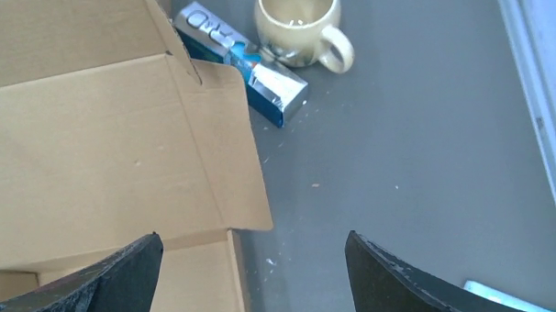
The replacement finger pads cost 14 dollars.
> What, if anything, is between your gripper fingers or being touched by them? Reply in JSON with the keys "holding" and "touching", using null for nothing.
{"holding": null, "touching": null}
> Please check if the fingers are aligned to the mug at (x=299, y=6) within 4 cm. (yes/no)
no
> Is the pointing axis of your fingers within 5 cm of the toothpaste box at (x=245, y=61)? (yes/no)
no
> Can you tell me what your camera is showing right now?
An open cardboard box sits on a grey surface near a mug and a small blue and white carton, with my two dark gripper fingers at the bottom edge.
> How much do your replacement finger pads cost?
They cost 14 dollars.
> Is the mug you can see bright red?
No, it's cream.
